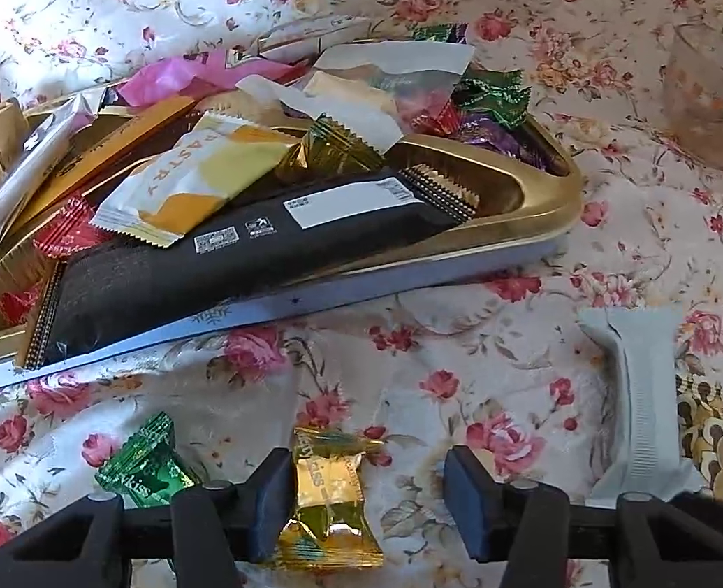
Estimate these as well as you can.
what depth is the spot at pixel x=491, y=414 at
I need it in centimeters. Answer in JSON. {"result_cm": 17.0}
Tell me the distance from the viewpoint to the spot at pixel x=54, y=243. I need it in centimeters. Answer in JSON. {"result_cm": 17.2}
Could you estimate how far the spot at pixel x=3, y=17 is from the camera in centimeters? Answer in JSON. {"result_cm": 22.9}
